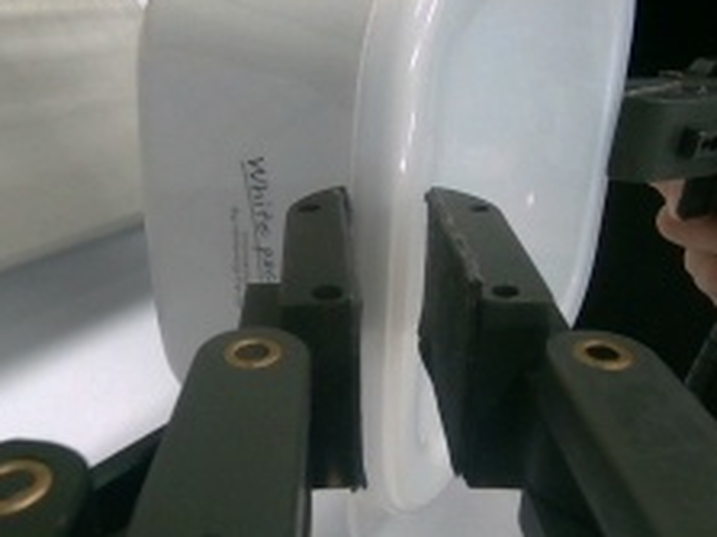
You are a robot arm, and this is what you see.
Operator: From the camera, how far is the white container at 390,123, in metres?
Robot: approx. 0.109 m
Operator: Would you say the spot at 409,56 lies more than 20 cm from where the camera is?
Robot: nope
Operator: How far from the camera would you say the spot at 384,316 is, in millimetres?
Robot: approx. 118 mm
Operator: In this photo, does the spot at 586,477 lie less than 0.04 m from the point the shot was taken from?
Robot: nope
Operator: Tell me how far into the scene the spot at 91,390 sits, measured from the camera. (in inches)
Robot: approx. 11.9 in
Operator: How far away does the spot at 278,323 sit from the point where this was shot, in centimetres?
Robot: approx. 8.6 cm
